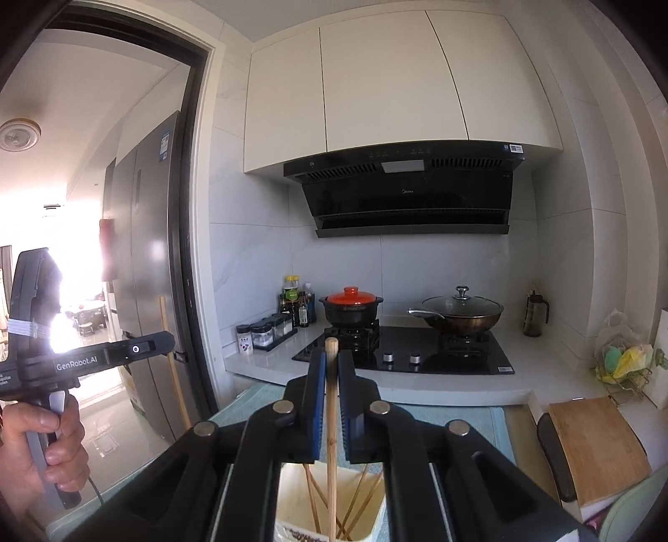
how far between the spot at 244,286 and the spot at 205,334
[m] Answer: 0.272
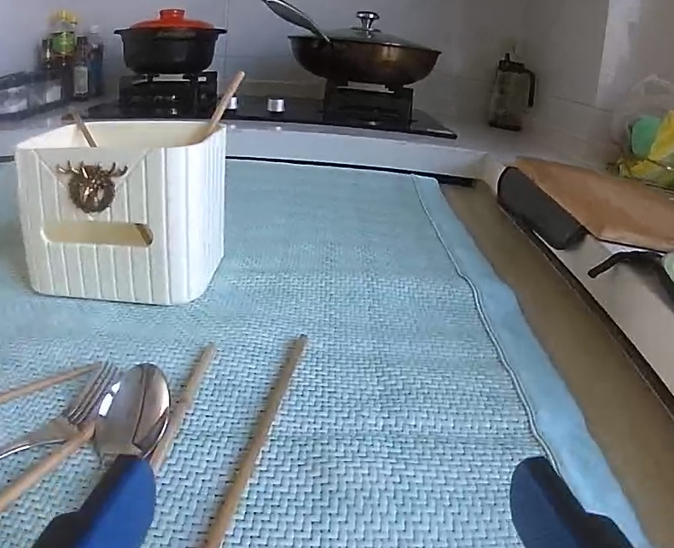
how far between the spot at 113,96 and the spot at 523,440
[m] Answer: 1.364
